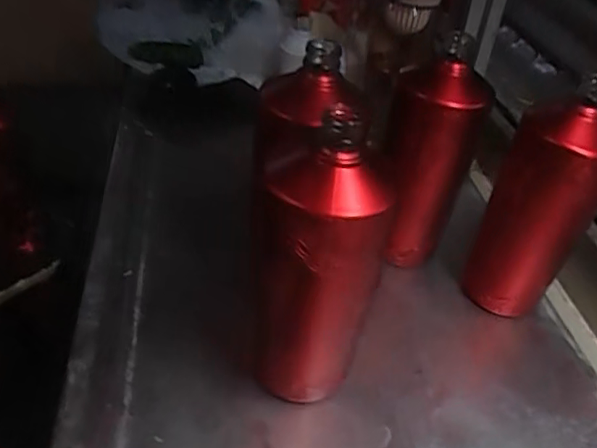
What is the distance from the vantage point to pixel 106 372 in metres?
0.41

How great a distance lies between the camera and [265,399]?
0.41m

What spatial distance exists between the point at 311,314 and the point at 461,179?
0.24 metres

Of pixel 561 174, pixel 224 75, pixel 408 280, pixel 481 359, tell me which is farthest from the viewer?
pixel 224 75

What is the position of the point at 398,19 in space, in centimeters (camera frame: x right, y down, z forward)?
(12.7, -25.9, 69.6)

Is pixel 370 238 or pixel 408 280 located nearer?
pixel 370 238

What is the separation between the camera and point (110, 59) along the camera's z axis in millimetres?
889

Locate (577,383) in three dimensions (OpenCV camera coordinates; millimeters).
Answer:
(237, 135, 457)

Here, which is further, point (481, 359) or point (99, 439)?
point (481, 359)

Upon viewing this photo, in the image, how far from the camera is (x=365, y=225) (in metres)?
0.30

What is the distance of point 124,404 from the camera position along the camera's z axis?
397 mm

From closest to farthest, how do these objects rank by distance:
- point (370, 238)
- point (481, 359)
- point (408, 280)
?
1. point (370, 238)
2. point (481, 359)
3. point (408, 280)

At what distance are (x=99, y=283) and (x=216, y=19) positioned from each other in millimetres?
526

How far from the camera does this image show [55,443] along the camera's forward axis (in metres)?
0.37

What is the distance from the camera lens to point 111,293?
0.48m

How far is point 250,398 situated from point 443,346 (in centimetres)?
17.2

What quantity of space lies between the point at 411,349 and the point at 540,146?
0.638 feet

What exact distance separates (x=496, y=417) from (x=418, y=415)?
0.06 meters

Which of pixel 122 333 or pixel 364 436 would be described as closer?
pixel 364 436

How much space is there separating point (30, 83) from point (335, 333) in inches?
39.86

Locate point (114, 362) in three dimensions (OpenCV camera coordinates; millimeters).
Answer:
(-136, 103, 422)

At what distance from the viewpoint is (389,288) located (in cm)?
52.4

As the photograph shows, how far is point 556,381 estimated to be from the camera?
1.485ft
